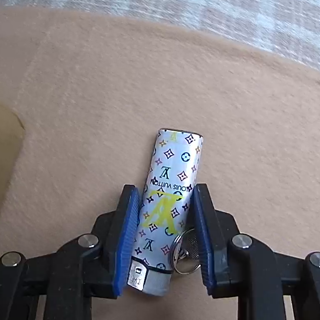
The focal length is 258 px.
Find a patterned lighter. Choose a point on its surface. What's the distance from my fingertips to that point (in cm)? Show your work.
Where the fingertips would meet: at (166, 197), depth ≈ 12.9 cm
Patterned lighter: at (169, 191), depth ≈ 11.3 cm
Ahead = object depth − fingertip depth = 11.3 − 12.9 = -1.6 cm
Right of the fingertips ≈ 0.1 cm
Down from the fingertips ≈ -0.7 cm
Distance = √(ahead² + right² + down²) = √((-1.6)² + 0.1² + (-0.7)²) = 1.7 cm
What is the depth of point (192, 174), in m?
0.12
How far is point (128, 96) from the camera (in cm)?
13.9
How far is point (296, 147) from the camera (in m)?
0.13
